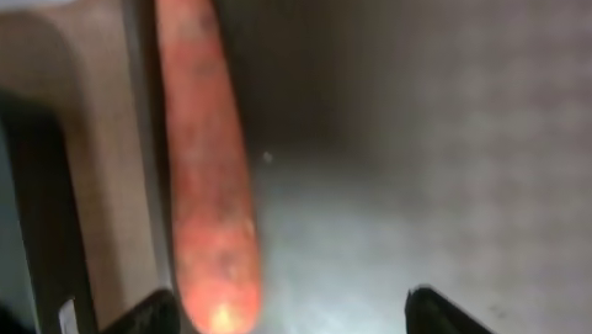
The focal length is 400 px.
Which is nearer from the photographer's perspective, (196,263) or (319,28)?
(196,263)

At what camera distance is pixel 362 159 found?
0.15 meters

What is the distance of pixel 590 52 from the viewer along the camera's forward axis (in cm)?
14.9

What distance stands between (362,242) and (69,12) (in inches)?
5.44

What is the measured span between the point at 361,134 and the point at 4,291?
0.15 metres

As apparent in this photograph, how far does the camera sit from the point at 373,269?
156 mm

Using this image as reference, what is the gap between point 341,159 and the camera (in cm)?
15.1

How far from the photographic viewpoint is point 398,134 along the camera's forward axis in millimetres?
151

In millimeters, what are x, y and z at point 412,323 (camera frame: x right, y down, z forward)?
(27, 36, 91)

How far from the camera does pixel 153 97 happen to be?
14.8 cm

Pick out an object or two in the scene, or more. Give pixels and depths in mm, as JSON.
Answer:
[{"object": "brown tray", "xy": [488, 130], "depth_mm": 152}, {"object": "small orange carrot", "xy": [204, 155], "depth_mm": 127}]

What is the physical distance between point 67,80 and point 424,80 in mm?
133

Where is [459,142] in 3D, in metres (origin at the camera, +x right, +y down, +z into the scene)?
(0.062, -0.009, 0.152)

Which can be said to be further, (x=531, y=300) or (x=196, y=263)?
(x=531, y=300)

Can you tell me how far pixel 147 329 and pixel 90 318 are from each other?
9.2cm

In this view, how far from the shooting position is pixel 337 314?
0.16m

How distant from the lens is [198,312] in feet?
0.42
